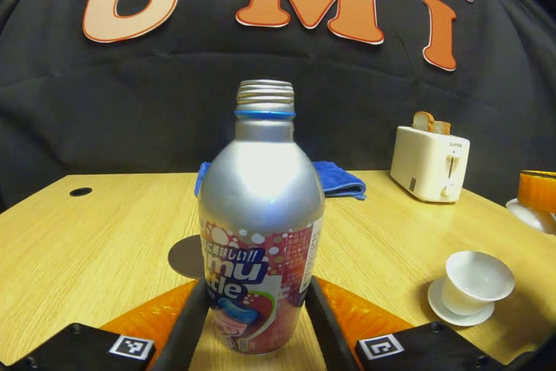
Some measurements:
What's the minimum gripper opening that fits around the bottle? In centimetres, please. about 5.3 cm
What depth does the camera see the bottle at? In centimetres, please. about 9.1 cm
